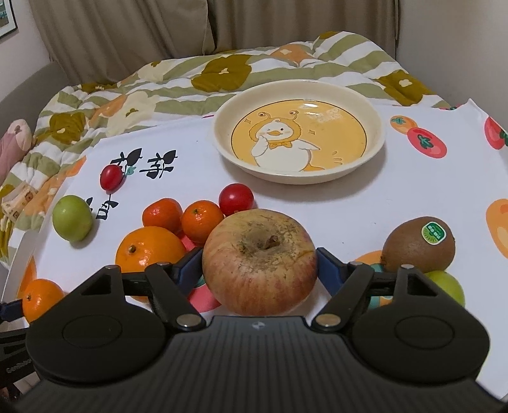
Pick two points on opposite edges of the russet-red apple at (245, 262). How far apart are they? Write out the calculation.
True size ~ 5.9 cm
Endpoints: (202, 263), (316, 261)
Apparent size = sqrt((316 - 202)**2 + (263 - 261)**2) = 114 px
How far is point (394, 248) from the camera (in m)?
0.147
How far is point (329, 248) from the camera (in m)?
0.183
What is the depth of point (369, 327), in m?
0.050
